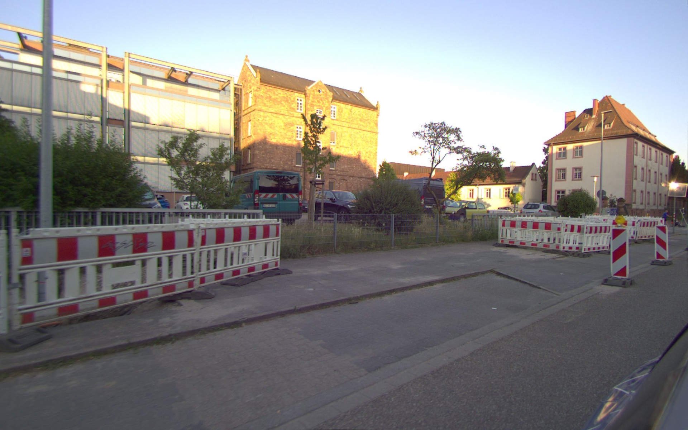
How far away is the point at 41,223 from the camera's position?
7155mm

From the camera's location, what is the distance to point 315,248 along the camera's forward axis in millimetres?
9993

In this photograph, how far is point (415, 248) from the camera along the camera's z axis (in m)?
11.9

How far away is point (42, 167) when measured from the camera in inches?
280

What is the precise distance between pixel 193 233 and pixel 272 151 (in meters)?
46.2

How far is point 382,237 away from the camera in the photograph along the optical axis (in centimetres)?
1242

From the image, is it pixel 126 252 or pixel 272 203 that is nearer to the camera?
pixel 126 252

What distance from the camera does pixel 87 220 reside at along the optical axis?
755cm

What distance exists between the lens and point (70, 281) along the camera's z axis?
605 centimetres

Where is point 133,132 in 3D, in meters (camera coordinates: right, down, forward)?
(-23.12, -8.45, 39.83)

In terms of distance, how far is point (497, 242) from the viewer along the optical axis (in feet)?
47.3

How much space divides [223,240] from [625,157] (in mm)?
60815

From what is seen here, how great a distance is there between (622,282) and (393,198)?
24.5 ft

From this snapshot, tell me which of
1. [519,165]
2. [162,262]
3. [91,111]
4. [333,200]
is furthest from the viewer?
[519,165]

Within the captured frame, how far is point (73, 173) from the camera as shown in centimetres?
755

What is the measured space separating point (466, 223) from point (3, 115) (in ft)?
123

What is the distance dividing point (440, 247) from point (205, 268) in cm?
834

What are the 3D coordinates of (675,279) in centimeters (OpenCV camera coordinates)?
(756, 148, 800)

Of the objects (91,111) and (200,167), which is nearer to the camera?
(91,111)

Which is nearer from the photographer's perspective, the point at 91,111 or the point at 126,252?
the point at 126,252

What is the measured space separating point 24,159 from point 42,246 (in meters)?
4.41

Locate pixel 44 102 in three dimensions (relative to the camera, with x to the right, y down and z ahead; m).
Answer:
(-4.93, -1.75, 5.95)

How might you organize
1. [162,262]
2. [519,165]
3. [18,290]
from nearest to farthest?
[18,290] → [162,262] → [519,165]
